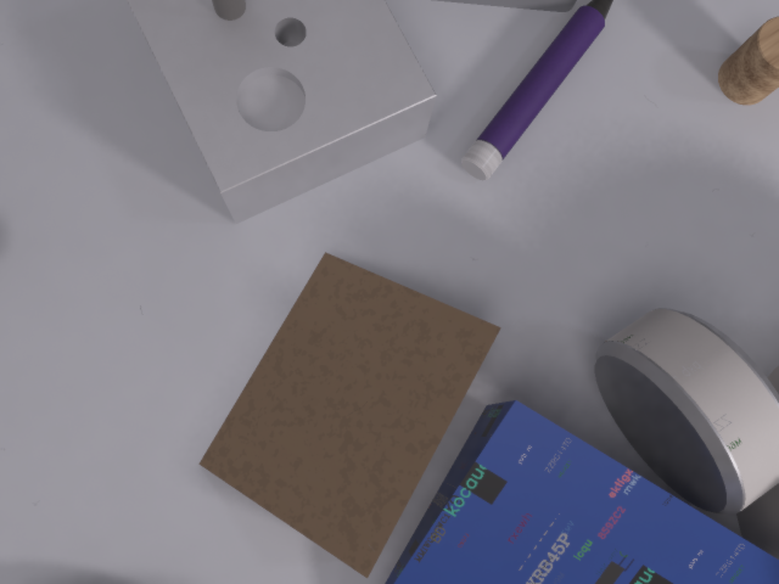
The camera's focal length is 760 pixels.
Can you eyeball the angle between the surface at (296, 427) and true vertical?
about 63 degrees
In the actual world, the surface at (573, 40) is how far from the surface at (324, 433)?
about 0.227 m
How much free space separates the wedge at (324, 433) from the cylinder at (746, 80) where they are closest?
about 0.183 m
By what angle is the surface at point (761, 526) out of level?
about 90 degrees
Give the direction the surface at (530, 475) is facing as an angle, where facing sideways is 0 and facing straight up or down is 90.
about 66 degrees
